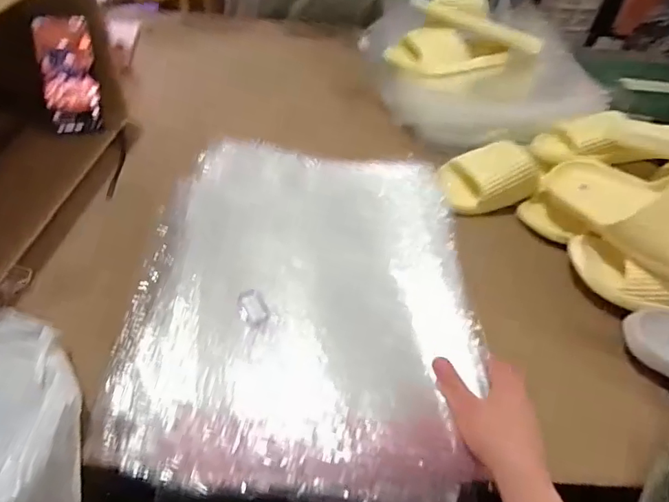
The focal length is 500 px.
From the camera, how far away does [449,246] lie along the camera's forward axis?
63.2 centimetres

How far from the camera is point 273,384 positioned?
18.79 inches

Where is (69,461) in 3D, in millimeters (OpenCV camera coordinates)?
(-236, 187, 423)

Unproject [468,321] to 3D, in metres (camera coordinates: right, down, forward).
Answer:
(0.142, 0.076, 0.558)

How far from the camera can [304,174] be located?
0.669 meters

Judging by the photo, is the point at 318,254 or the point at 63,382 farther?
the point at 318,254

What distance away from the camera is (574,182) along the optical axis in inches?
28.65

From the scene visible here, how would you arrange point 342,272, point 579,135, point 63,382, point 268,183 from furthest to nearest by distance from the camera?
point 579,135
point 268,183
point 342,272
point 63,382

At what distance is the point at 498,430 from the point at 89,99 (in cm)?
66.3

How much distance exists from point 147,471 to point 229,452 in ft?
0.250

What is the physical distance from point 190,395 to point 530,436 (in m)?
0.298

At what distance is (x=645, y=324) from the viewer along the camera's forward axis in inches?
24.32

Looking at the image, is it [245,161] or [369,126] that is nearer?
[245,161]

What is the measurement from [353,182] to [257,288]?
0.700 feet

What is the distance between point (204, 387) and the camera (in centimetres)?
45.5

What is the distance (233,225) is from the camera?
0.587m

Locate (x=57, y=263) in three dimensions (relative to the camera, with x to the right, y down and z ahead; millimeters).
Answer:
(-345, 16, 585)

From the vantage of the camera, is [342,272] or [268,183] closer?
[342,272]

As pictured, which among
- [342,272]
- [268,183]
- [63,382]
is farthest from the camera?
[268,183]

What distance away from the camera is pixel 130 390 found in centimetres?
45.7

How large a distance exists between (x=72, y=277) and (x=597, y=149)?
75.6cm

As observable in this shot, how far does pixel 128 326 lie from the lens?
52.7 centimetres

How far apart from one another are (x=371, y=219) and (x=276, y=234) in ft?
0.403
